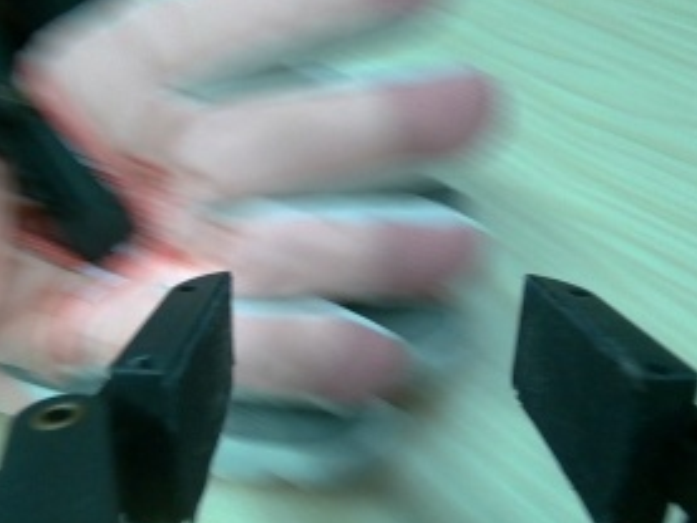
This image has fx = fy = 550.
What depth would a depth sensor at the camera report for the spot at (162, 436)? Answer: ~0.064 m.
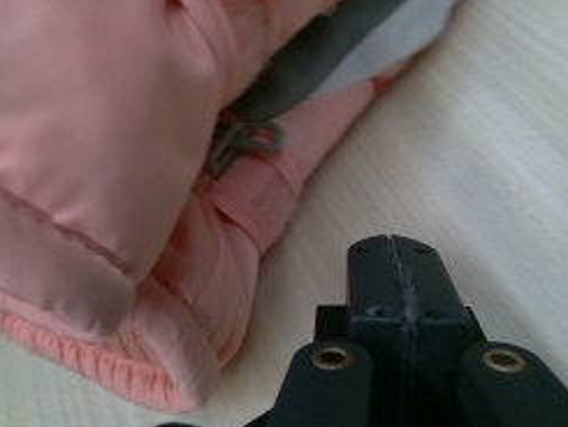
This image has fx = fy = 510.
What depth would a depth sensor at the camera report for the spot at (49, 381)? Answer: ~0.147 m.
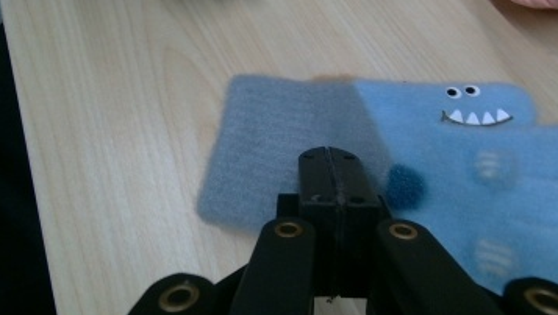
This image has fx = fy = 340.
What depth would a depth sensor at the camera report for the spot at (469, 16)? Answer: ~0.133 m.
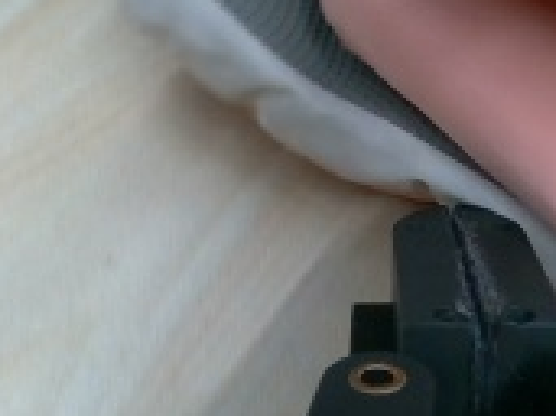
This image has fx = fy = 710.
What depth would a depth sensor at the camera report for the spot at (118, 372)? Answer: ~0.118 m.
